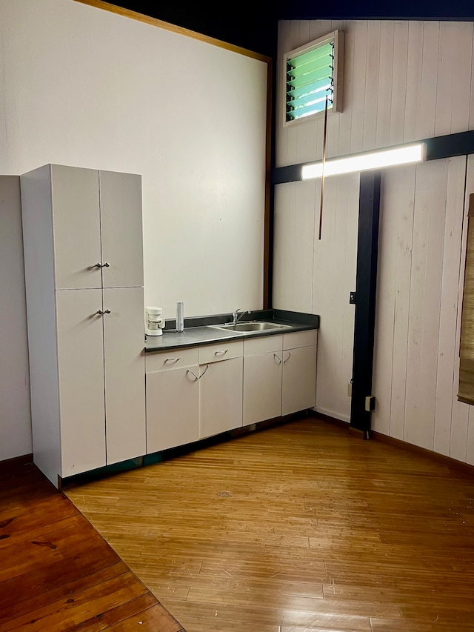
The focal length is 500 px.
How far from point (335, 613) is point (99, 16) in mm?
3907

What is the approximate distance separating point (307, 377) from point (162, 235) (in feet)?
5.82

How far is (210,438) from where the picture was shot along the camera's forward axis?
3965mm

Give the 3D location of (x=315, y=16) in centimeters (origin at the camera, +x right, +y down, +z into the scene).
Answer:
(43, -161, 272)

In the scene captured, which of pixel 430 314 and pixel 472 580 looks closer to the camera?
pixel 472 580

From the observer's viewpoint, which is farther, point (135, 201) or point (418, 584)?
point (135, 201)

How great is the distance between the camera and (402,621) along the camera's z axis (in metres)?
2.09

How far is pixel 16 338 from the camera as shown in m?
3.46

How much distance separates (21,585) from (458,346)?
9.67ft

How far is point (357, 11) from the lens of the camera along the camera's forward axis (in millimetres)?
2629

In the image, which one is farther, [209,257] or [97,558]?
[209,257]

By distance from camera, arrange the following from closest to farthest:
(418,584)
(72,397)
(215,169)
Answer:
(418,584)
(72,397)
(215,169)

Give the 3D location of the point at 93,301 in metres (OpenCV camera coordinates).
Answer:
(-0.89, -0.09, 3.14)

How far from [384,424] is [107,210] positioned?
8.71 feet

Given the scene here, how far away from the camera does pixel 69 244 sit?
9.85 ft

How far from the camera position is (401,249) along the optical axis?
380 centimetres

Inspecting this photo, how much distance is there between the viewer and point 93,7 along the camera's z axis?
352 cm

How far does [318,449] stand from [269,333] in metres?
0.99

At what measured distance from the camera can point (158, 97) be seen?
3920 mm

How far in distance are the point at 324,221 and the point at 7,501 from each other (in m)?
3.18

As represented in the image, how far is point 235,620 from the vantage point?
2.10 meters

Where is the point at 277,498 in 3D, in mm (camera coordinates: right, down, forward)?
(250, 1129, 3125)

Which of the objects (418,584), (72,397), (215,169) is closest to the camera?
(418,584)
